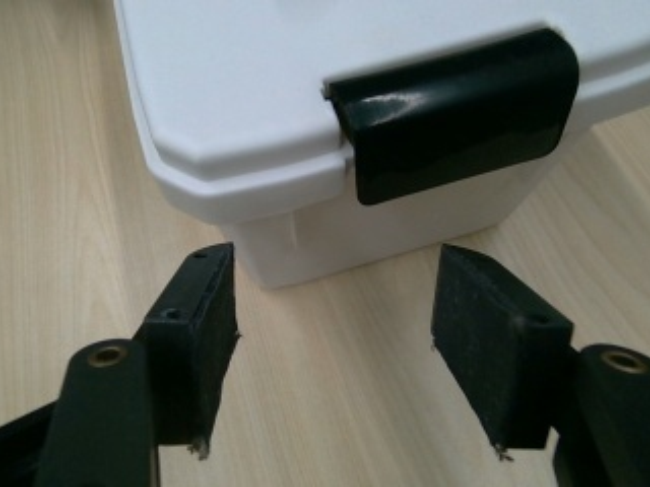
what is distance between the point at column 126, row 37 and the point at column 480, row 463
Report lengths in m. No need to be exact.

~0.24 m

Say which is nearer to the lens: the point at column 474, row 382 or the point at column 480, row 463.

the point at column 474, row 382

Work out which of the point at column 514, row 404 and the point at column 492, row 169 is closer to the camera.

the point at column 514, row 404

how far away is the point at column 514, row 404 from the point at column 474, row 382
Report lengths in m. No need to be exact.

~0.01 m

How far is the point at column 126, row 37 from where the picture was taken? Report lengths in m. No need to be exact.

~0.14 m

